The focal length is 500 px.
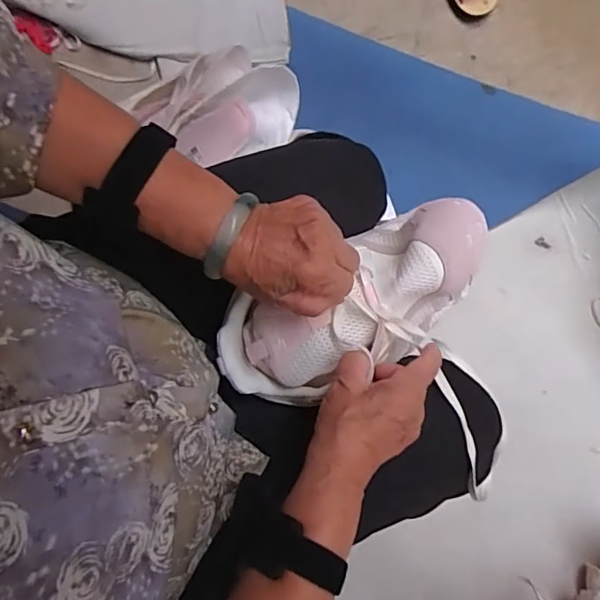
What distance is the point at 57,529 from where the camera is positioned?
229 millimetres

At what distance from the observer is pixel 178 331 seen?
1.283ft

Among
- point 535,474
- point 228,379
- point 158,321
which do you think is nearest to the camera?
point 158,321

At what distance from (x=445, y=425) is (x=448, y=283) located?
23.7cm

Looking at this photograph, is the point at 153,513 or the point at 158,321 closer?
the point at 153,513

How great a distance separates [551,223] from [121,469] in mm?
803

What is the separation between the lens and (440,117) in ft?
2.821

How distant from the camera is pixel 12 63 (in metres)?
0.281

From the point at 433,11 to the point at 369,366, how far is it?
0.796m

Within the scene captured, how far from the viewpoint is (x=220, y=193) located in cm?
34.1

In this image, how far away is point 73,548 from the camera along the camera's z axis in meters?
0.230

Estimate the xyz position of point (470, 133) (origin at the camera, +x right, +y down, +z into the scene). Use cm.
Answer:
(28.7, -28.0, 84.8)

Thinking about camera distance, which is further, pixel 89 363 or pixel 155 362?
pixel 155 362

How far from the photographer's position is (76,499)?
0.239 metres

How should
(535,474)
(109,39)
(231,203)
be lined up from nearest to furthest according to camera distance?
(231,203)
(535,474)
(109,39)

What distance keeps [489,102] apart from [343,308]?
59.7 centimetres

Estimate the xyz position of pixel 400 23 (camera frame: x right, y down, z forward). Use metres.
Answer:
(0.181, -0.500, 0.912)

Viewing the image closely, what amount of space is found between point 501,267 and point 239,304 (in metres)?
0.561

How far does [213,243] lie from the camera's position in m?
0.334

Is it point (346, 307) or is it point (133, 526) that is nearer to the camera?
point (133, 526)

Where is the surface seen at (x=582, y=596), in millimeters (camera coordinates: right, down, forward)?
(397, 417, 710)

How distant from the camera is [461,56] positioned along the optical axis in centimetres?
90.5

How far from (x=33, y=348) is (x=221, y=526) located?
22.9cm
